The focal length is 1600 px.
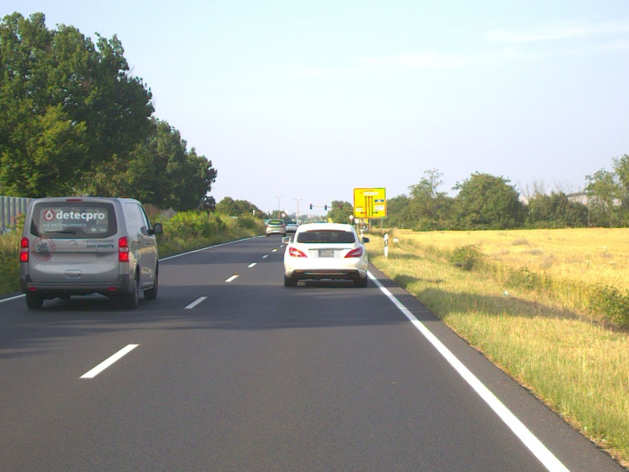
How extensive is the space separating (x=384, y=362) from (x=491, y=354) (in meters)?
1.80

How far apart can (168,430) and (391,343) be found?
8.14m

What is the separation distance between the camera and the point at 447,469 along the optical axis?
9.65m

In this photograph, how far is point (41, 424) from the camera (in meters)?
11.6

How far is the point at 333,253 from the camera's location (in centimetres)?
3435

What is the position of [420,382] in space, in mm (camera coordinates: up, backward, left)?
(-1341, -14771, -979)

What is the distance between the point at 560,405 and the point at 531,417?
1.02 metres

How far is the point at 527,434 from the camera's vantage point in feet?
36.9

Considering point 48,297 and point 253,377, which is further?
point 48,297

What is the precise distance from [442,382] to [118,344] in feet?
17.5

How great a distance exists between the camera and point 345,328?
2191 centimetres

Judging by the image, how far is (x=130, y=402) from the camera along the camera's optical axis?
13.3m

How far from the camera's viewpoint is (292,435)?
11.1 meters

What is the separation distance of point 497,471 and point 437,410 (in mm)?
3036

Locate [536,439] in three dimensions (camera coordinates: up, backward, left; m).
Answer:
(-1.38, -10.92, -1.51)

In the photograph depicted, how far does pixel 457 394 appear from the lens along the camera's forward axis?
13.8 meters

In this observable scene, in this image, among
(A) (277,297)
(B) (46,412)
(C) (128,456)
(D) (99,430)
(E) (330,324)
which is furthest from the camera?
(A) (277,297)

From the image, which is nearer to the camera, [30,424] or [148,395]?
[30,424]

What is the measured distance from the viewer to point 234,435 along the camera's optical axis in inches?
439

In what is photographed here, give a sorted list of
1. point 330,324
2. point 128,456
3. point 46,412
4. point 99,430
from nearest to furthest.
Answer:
point 128,456
point 99,430
point 46,412
point 330,324

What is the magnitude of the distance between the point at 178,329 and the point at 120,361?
4921mm

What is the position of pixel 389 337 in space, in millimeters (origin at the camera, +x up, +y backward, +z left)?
(-1266, -20122, -946)

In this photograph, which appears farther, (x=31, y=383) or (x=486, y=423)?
(x=31, y=383)
